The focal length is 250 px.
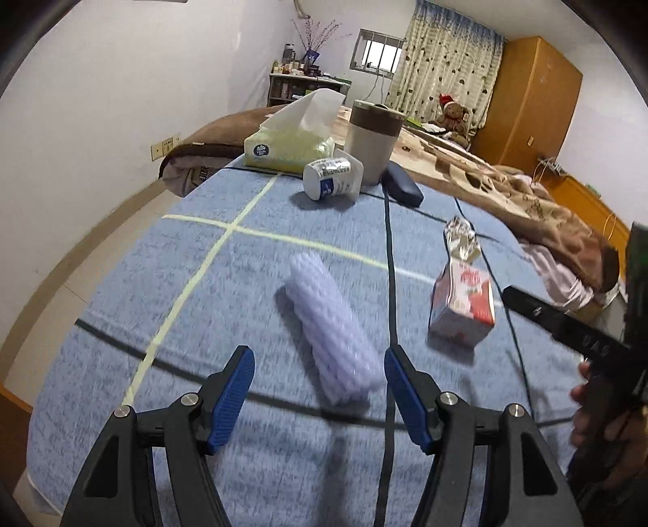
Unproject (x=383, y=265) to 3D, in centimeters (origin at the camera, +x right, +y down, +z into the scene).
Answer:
(6.2, -1.8, 24.2)

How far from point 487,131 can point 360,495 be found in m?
2.755

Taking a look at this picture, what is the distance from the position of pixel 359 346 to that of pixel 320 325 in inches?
1.10

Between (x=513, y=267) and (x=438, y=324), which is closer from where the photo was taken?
(x=438, y=324)

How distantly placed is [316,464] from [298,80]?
104.44 inches

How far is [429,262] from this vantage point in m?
0.263

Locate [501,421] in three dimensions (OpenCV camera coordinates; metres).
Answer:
(0.063, 0.048, 0.060)

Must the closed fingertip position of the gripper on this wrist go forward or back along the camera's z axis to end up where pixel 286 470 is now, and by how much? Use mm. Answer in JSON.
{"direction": "back", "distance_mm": 22}

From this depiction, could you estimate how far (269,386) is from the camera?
0.143m

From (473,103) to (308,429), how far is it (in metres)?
2.914

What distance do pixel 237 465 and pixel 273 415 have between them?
0.039 metres

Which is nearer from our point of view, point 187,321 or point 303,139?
point 187,321

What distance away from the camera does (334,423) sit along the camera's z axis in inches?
5.26

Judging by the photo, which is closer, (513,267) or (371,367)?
(371,367)

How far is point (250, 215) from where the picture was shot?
25.8 centimetres

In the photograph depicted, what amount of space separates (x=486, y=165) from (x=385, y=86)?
1.553m

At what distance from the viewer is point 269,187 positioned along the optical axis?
0.310 m

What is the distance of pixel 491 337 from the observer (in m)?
0.205

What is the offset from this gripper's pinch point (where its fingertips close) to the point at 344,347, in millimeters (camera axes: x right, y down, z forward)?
(14, 3, 13)

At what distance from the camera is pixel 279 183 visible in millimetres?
324

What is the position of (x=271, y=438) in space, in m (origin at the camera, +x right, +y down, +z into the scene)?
(-0.029, 0.087, 0.120)

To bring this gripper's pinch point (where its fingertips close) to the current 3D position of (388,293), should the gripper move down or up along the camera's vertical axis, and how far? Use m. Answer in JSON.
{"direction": "up", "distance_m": 0.026}

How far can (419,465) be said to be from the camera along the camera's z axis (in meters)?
0.118

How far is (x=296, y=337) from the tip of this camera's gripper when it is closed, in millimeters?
44

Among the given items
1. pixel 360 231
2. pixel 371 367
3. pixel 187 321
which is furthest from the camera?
pixel 360 231

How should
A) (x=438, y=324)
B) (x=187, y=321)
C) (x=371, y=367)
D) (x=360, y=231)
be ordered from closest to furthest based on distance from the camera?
(x=371, y=367) → (x=187, y=321) → (x=438, y=324) → (x=360, y=231)

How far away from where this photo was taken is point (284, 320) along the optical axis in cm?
17.8
